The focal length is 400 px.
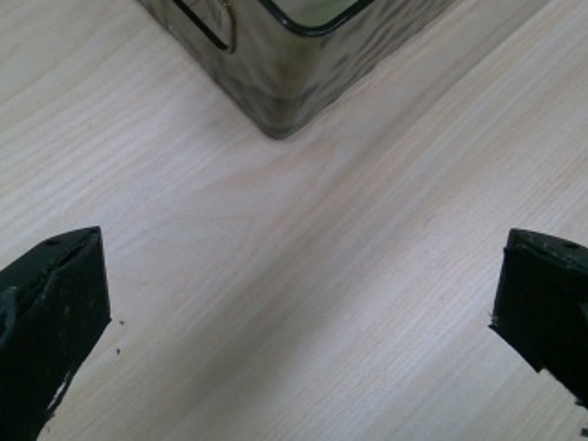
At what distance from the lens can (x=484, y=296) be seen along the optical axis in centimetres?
19.0

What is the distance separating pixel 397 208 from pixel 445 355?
6.9cm

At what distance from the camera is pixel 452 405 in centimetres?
17.5

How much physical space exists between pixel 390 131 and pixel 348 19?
0.09m

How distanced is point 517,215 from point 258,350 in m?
0.14

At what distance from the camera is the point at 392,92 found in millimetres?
210

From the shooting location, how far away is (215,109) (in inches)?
7.63

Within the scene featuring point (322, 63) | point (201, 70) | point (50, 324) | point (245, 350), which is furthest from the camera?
point (201, 70)

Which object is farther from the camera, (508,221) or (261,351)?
(508,221)

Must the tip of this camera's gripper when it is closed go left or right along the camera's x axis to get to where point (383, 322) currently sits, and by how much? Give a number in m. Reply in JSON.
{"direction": "right", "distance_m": 0.038}

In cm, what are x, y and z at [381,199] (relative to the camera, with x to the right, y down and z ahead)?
(4.1, -1.0, 19.5)

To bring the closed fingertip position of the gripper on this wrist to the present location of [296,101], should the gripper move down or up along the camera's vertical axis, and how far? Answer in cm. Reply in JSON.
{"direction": "up", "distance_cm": 5.5}

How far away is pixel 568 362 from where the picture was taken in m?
0.08

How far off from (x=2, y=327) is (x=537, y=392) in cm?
20.5

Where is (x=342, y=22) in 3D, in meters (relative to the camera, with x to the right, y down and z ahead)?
(0.015, -0.061, 0.125)

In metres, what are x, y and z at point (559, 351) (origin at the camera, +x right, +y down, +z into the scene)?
(0.050, 0.025, 0.079)

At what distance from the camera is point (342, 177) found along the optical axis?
195mm

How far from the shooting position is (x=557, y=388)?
0.603 ft

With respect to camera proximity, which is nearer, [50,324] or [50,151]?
[50,324]

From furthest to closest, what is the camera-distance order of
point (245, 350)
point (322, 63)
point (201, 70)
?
1. point (201, 70)
2. point (245, 350)
3. point (322, 63)

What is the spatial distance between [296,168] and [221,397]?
10.7 cm

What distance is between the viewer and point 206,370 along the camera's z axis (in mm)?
164

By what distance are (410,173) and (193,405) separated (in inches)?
5.69

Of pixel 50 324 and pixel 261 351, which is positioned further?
pixel 261 351

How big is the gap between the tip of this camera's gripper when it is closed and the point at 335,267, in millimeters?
72

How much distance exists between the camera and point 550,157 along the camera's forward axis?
0.21 meters

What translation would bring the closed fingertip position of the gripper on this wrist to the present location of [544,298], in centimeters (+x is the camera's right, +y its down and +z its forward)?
(4.8, 0.8, -3.2)
